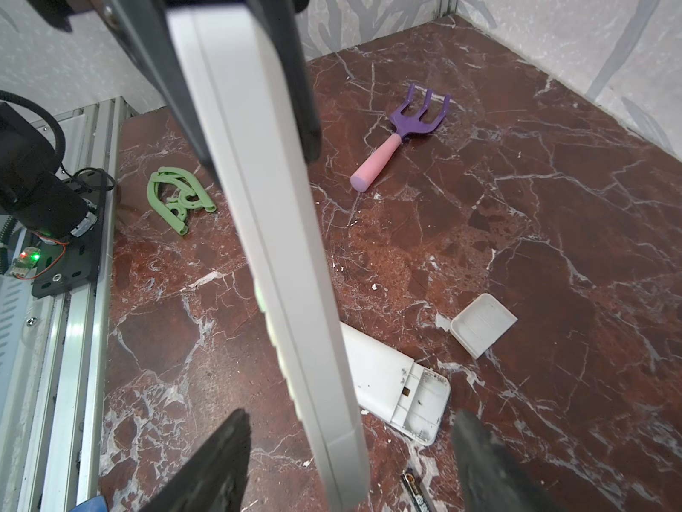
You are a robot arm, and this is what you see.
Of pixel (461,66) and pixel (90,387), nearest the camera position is pixel (90,387).
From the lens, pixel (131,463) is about 25.5 centimeters away.
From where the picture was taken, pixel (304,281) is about 6.4 centimeters away.
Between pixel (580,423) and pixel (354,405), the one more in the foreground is pixel (354,405).
